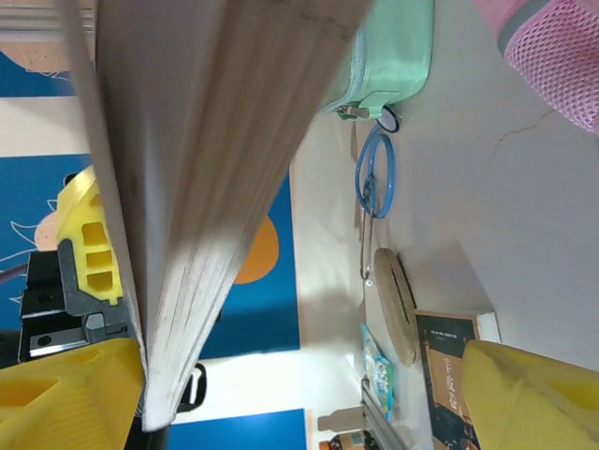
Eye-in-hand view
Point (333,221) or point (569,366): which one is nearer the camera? Point (569,366)
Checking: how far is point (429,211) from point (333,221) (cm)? 32 cm
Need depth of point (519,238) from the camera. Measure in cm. 29 cm
